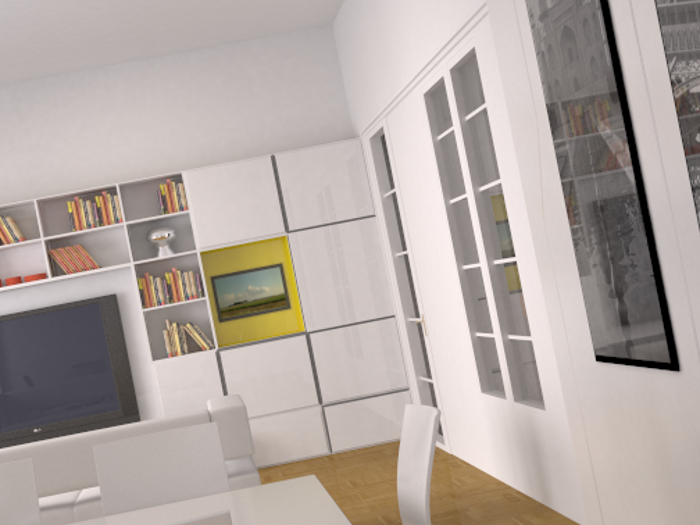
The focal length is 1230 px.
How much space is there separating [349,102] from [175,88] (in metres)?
1.46

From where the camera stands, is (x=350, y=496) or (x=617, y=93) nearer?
(x=617, y=93)

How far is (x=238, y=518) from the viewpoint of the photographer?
3.61 m

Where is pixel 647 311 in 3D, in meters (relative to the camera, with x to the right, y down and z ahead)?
(0.96, 0.16, 4.05)

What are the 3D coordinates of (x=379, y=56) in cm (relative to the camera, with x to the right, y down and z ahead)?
(20, -144, 867)

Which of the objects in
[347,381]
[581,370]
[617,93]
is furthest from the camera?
[347,381]

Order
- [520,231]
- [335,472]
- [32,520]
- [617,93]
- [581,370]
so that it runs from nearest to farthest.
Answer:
[617,93]
[32,520]
[581,370]
[520,231]
[335,472]

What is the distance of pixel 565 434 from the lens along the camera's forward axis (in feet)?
19.3

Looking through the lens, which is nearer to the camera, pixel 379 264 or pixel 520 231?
pixel 520 231

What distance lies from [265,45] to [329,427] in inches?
127

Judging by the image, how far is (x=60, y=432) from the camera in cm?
990

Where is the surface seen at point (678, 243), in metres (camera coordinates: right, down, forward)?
(0.98, -0.05, 3.76)

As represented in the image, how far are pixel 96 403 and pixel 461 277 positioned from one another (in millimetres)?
3798

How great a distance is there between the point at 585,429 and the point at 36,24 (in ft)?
16.9

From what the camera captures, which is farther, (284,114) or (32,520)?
(284,114)

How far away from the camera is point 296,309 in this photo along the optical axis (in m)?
10.3

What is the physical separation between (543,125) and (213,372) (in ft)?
18.2

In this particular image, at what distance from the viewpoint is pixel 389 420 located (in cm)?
1002

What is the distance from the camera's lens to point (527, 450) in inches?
263

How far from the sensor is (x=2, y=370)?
9.84 m

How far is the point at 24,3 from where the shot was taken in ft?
25.7

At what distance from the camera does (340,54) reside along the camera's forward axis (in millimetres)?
10333

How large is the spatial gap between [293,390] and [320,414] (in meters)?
0.29
